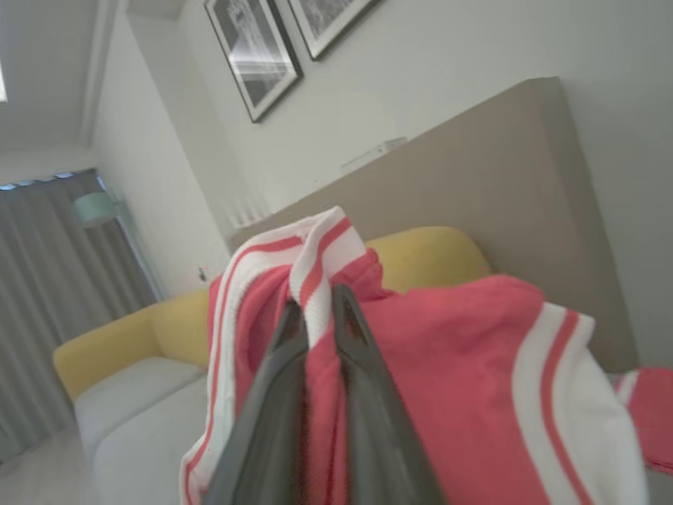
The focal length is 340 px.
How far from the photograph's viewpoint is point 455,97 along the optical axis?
1.073 meters

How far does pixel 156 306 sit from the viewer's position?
2483 millimetres

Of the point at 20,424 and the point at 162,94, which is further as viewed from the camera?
the point at 20,424

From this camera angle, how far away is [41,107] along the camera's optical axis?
8.119 feet

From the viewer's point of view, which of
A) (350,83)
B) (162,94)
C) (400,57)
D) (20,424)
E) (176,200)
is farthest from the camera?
(20,424)

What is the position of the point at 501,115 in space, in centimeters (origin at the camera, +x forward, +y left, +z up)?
(76.3, -35.7, 29.7)

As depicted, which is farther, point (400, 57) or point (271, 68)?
point (271, 68)

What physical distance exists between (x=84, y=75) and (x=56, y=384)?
2.489 m

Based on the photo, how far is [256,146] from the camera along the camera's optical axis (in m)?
1.839

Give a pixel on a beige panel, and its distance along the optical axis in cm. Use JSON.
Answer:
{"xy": [488, 204], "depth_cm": 84.0}

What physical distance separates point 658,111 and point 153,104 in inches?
83.53

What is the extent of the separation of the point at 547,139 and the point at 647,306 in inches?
22.24

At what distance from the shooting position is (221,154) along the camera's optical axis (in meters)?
1.936

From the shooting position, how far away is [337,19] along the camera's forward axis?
48.04 inches

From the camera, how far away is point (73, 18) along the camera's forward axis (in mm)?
1882

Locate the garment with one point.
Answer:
[453, 372]

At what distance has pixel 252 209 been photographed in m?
1.947

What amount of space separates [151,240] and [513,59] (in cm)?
274.3

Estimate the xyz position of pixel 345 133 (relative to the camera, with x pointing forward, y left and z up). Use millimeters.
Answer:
(1404, -34, 480)
